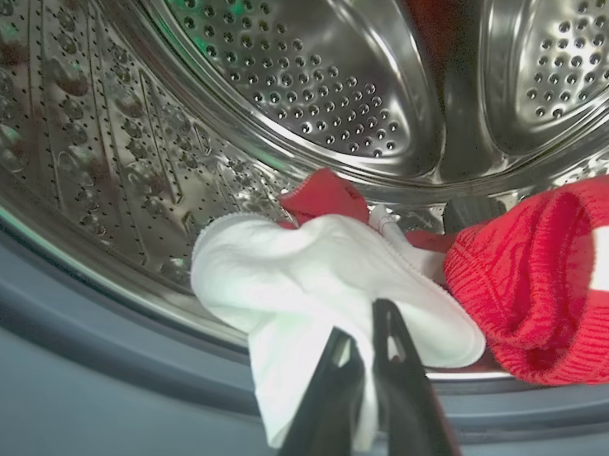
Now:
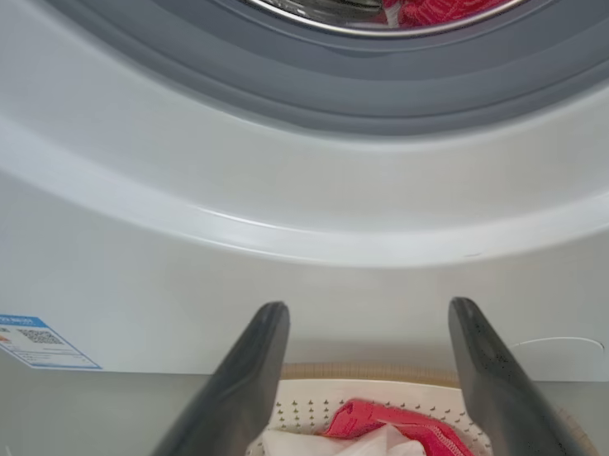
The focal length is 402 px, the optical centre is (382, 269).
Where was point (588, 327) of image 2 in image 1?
out of view
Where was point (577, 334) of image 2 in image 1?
out of view
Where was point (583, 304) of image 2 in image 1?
out of view
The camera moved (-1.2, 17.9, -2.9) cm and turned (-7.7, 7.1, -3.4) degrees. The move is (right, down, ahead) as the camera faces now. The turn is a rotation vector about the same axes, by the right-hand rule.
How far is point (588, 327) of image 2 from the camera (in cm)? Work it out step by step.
Match in image 1: out of view, so can't triangulate
Depth ≈ 32.3 cm
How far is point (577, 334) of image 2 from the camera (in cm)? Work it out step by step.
Match in image 1: out of view, so can't triangulate
Depth ≈ 33.5 cm
